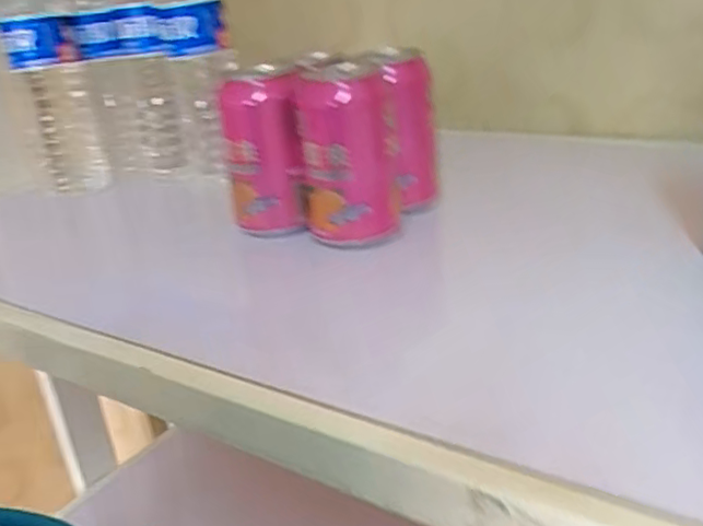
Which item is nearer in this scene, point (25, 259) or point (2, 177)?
point (2, 177)

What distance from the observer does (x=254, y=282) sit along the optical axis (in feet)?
2.054

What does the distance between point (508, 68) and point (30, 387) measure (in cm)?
76.8

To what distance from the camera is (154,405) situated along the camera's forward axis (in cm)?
32.8

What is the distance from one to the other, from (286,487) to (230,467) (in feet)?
0.244

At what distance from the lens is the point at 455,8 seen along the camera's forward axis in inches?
33.25

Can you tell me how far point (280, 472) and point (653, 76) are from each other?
610mm

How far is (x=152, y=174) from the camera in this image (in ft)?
2.119

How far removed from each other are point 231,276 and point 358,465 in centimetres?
39.8

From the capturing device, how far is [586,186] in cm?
60.0

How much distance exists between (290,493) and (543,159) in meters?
0.507

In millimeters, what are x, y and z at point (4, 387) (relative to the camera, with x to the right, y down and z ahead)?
(-489, 176, 935)

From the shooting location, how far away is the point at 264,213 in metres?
0.459

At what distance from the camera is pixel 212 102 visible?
1.822 feet

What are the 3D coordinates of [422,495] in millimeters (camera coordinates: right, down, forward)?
(27, 89, 254)

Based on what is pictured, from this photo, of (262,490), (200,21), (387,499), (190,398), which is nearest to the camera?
(387,499)

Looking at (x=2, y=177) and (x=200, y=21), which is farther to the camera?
(x=2, y=177)

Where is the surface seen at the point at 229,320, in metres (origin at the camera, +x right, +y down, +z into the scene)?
(-0.125, 0.059, 0.677)

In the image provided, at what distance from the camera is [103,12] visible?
22.66 inches

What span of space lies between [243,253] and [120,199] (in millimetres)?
141

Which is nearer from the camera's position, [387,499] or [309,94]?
[387,499]

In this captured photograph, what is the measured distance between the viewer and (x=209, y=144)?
585 millimetres

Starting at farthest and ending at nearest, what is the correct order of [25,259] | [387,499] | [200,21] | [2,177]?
[25,259] > [2,177] > [200,21] > [387,499]
